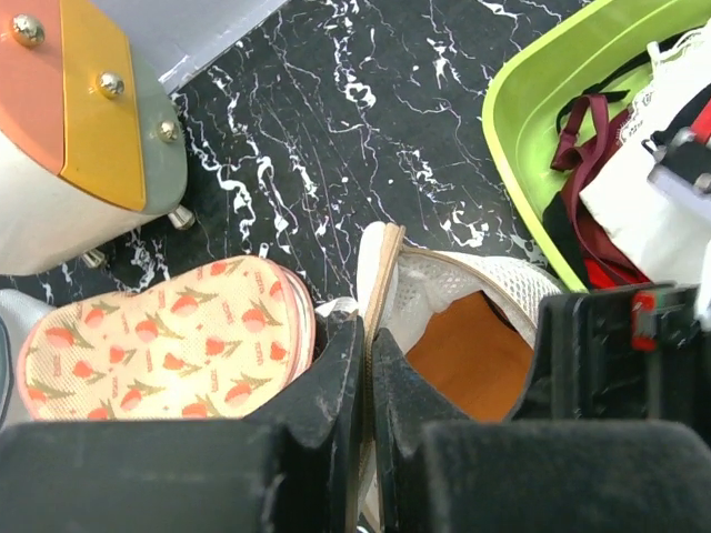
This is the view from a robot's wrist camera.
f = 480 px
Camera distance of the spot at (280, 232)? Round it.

about 49 cm

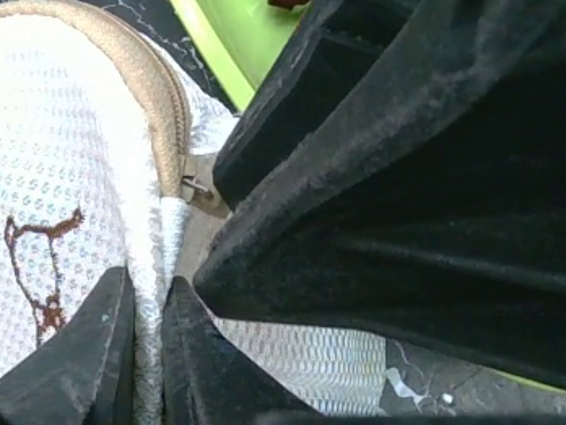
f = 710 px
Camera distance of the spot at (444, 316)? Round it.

about 11 cm

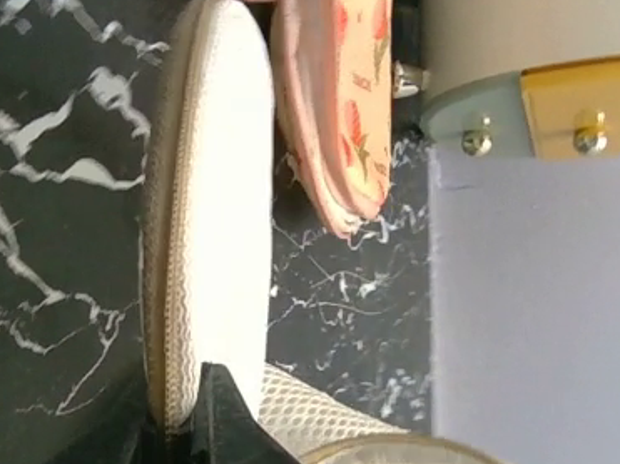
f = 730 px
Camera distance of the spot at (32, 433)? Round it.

about 18 cm

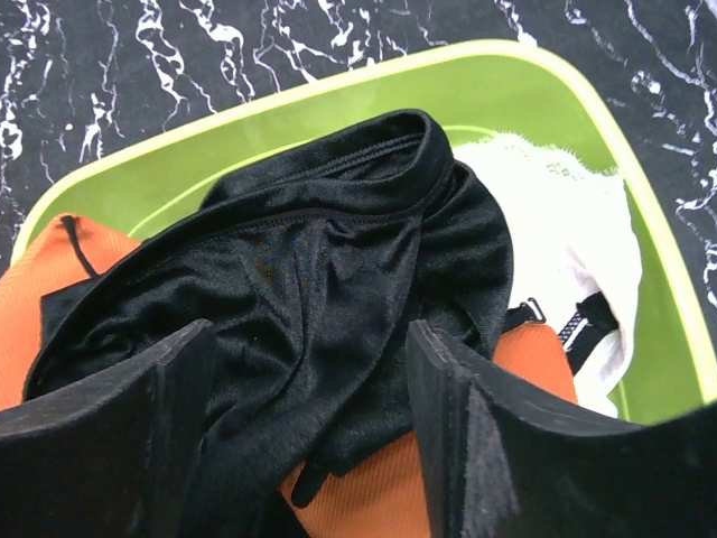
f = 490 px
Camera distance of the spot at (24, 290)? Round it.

about 21 cm

